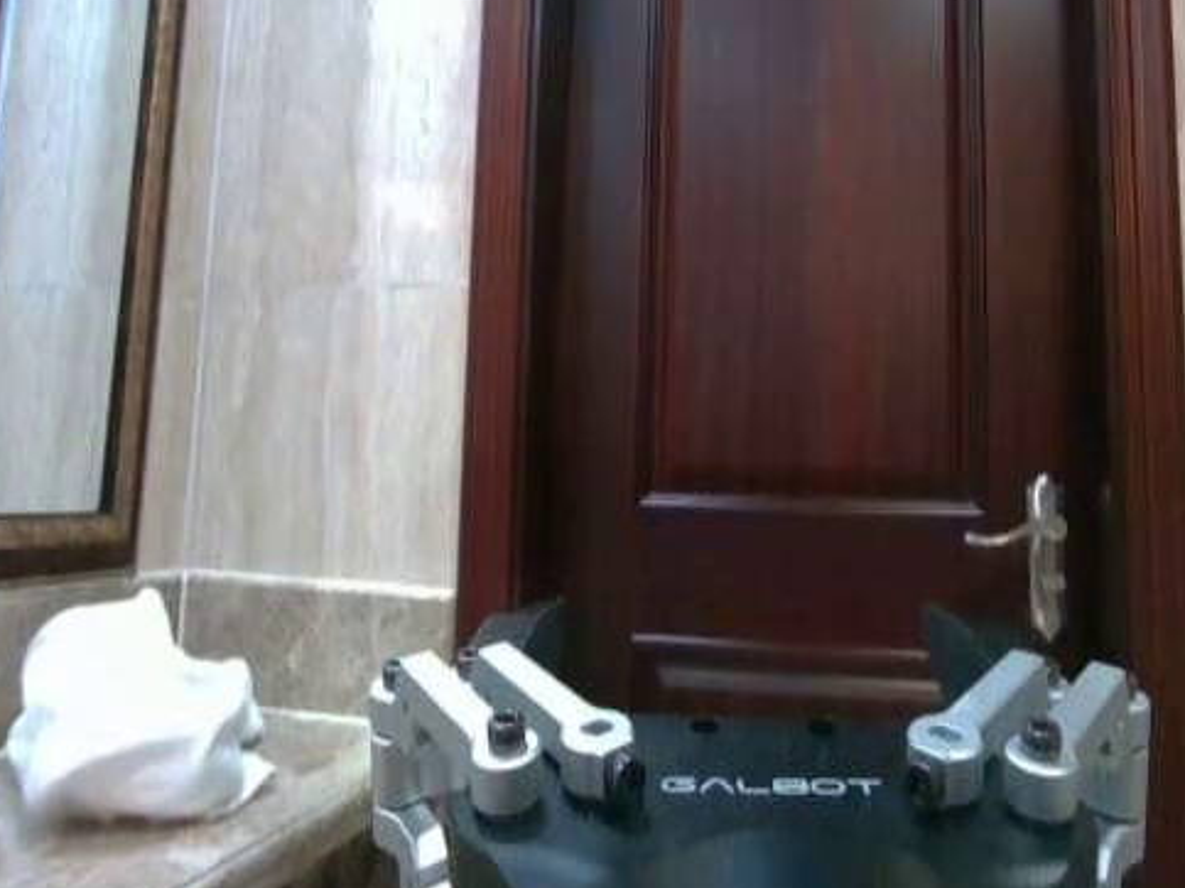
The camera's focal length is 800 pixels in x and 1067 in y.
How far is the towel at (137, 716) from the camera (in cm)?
63.9
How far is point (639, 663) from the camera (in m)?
0.98
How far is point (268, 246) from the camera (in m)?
1.01
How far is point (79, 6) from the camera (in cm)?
106.0
